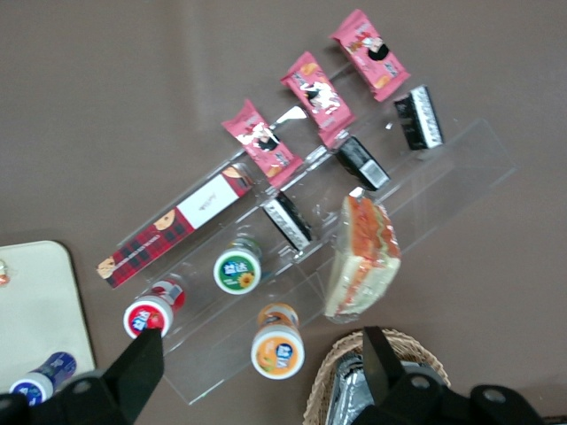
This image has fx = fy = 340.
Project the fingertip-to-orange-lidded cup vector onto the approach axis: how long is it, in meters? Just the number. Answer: 0.186
